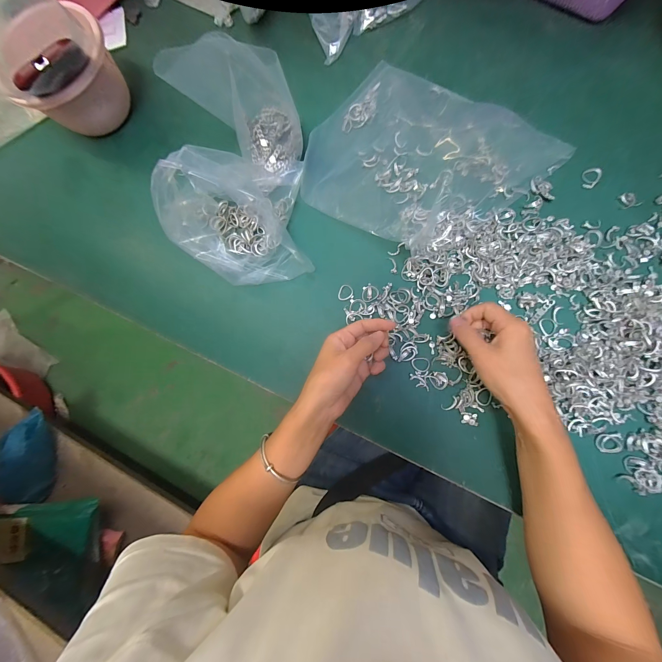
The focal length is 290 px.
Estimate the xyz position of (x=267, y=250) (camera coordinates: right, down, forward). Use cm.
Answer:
(-8.6, -10.9, 39.2)

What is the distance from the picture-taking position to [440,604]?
19.5 centimetres

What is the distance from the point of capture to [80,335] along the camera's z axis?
1.142m

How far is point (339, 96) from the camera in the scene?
0.410 meters

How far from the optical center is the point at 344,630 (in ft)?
0.558

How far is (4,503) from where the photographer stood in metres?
0.795

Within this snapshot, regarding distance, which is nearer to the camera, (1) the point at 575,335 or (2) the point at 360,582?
(2) the point at 360,582

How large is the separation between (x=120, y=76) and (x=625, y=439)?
79.5cm

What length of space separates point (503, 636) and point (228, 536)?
9.64 inches

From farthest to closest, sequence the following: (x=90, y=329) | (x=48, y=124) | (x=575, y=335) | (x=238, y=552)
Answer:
(x=90, y=329)
(x=48, y=124)
(x=575, y=335)
(x=238, y=552)

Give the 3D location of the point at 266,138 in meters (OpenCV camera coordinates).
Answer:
(-0.085, -0.254, 0.380)

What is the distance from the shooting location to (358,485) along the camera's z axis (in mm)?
420

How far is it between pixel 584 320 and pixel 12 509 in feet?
4.558

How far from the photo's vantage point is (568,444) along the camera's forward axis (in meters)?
0.249

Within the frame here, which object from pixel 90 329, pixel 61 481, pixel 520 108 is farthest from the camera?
pixel 90 329

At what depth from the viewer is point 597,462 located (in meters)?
0.324

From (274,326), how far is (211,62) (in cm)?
27.7

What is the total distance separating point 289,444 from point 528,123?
0.501 meters

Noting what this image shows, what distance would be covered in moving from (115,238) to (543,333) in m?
0.595

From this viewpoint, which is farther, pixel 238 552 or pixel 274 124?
pixel 274 124

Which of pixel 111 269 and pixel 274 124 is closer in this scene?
pixel 274 124

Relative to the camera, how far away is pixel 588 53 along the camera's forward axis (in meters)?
0.391

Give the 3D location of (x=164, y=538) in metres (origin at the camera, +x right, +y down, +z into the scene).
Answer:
(-0.148, 0.185, 0.256)
